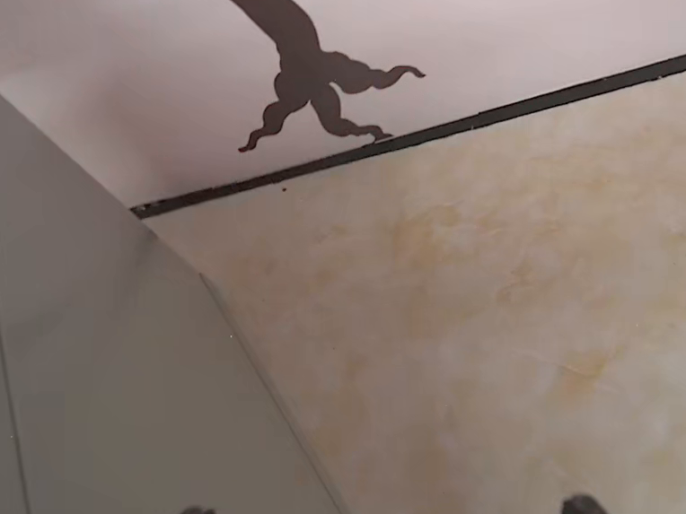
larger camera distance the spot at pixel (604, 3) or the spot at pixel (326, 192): spot at pixel (326, 192)
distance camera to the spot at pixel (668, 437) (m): 0.41
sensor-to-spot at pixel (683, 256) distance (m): 0.47
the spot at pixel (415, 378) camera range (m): 0.52
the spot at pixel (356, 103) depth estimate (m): 0.69
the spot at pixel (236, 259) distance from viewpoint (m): 0.70
